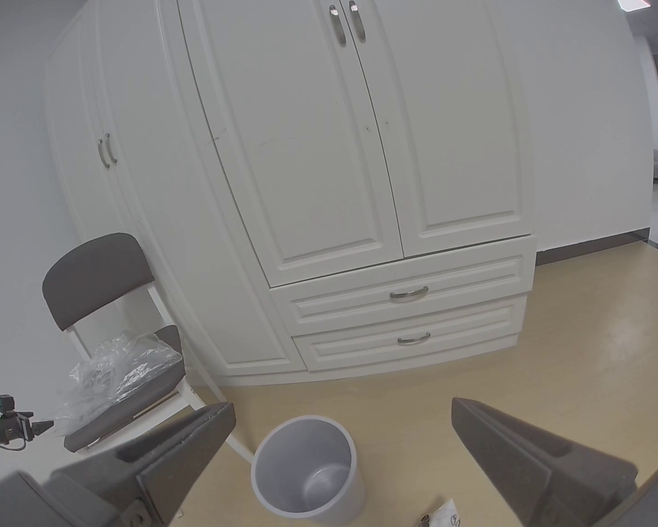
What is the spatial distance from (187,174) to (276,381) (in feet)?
2.68

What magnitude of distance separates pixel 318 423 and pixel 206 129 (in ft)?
2.55

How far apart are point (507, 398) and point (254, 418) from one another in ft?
2.92

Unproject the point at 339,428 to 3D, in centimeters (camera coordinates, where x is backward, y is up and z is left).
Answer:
(-42.6, -34.5, -1.9)

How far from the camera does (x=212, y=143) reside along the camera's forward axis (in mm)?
550

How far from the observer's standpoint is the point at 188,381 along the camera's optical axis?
0.98 metres

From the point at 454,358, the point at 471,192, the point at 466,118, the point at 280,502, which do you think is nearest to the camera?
the point at 280,502

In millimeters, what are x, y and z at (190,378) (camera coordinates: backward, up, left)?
(-965, -539, 679)

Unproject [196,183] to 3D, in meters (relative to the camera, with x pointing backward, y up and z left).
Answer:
(-0.597, 0.226, 0.367)

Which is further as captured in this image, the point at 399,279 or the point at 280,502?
the point at 399,279

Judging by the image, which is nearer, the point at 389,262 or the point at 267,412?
the point at 389,262

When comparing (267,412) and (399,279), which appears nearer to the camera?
(399,279)

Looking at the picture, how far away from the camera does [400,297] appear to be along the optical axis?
2.090 feet

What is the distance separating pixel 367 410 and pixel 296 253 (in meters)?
0.56

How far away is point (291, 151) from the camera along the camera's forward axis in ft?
1.79

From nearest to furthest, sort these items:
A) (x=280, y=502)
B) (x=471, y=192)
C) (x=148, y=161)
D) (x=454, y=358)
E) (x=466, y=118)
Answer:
(x=280, y=502), (x=466, y=118), (x=471, y=192), (x=148, y=161), (x=454, y=358)

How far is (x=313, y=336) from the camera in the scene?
0.76 metres

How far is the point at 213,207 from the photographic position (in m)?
0.62

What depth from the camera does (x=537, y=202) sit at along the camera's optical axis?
983 millimetres

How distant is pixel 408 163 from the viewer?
52.6 centimetres

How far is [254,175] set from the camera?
57.6 cm

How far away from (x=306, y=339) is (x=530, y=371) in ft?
2.59

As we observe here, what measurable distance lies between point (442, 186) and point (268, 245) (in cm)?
47.6
